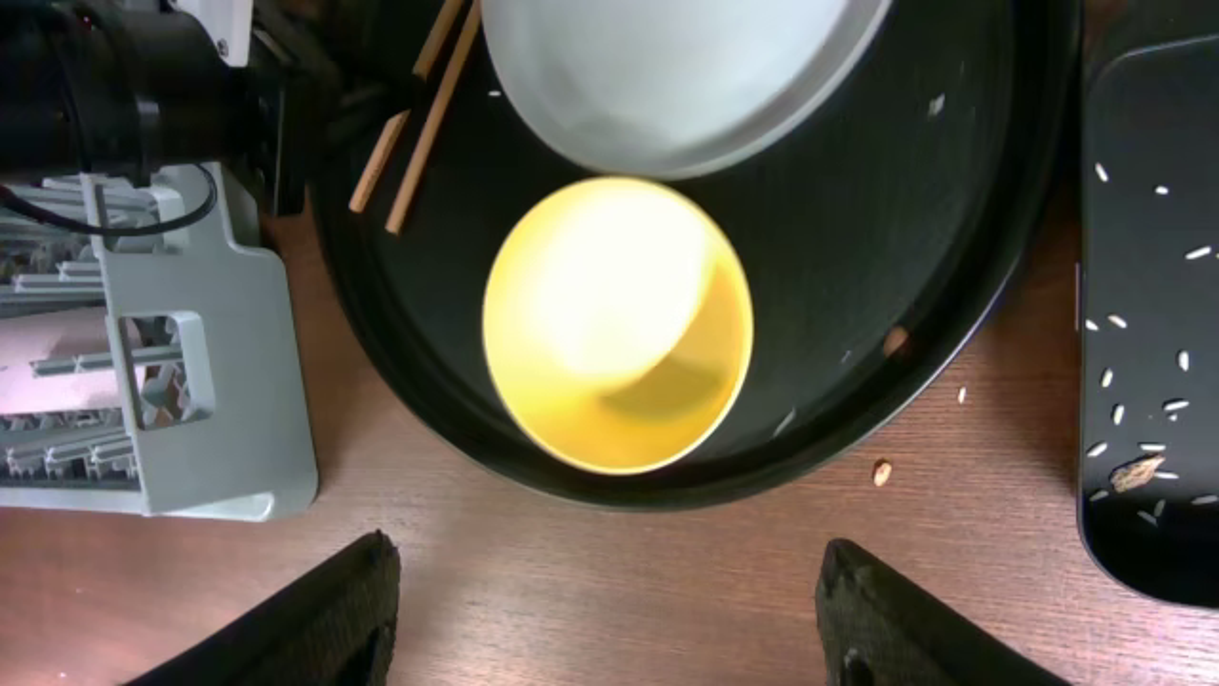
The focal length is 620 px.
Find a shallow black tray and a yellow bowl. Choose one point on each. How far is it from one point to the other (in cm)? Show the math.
Shallow black tray: at (1153, 286), depth ≈ 21.0 cm
Yellow bowl: at (614, 324), depth ≈ 28.4 cm
Offset in the image plane ≈ 18.4 cm
Depth offset = 28.4 - 21.0 = 7.4 cm
Total distance = √(offset in the image plane² + depth offset²) = √(18.4² + 7.4²) = 19.8 cm
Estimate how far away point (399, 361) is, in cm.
36.5
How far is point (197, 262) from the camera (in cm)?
35.9
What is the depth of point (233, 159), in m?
0.270
